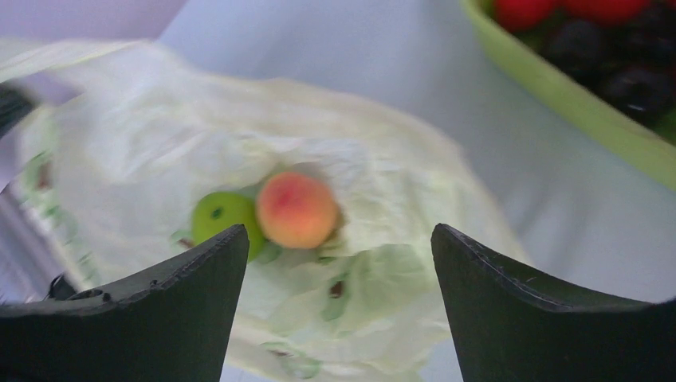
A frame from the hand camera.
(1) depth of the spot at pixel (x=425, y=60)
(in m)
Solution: Around 0.402 m
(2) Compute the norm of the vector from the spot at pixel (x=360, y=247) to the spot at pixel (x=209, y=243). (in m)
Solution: Around 0.197 m
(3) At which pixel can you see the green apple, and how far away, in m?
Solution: (x=222, y=215), 0.333 m
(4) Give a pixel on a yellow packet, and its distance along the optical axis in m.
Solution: Can't see any yellow packet
